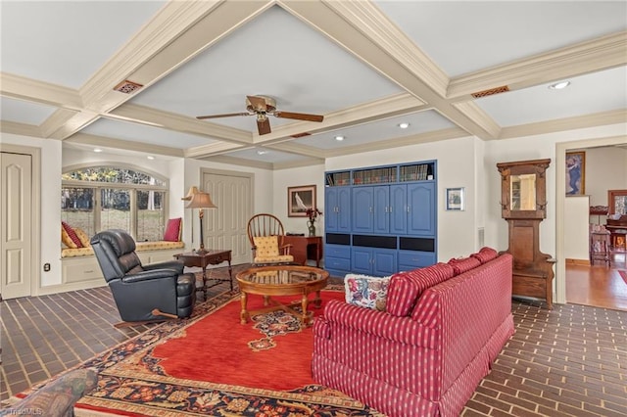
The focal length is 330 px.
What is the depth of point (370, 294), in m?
2.32
